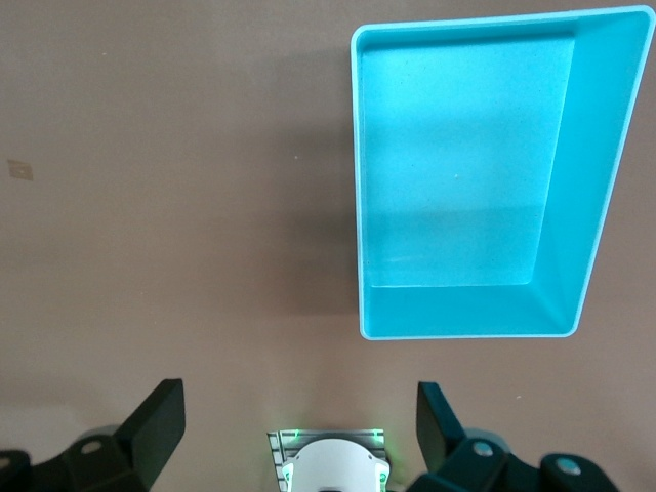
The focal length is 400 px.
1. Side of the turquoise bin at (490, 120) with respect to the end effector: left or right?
Right, as far as I can tell.
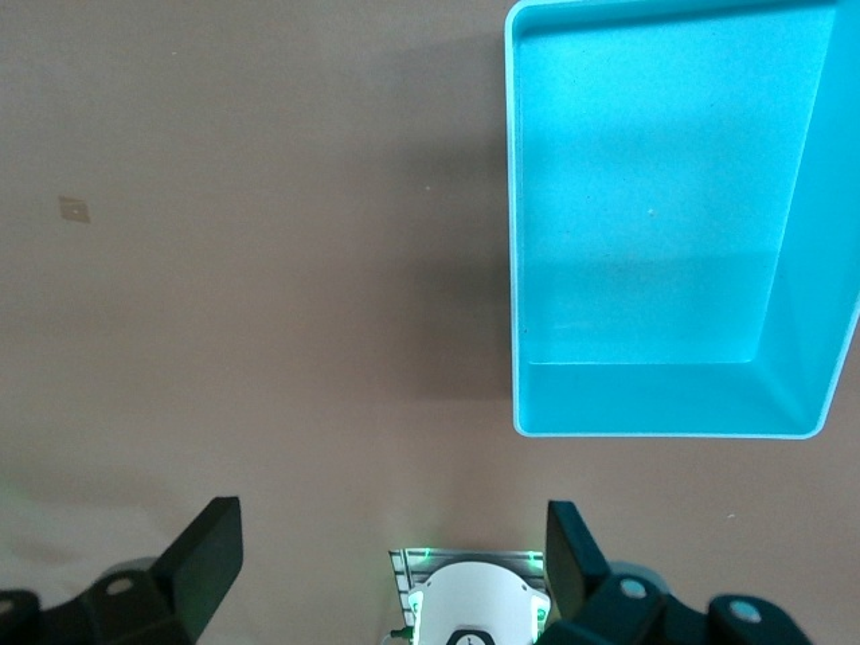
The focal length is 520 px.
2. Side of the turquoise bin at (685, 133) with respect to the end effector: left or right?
Right, as far as I can tell.
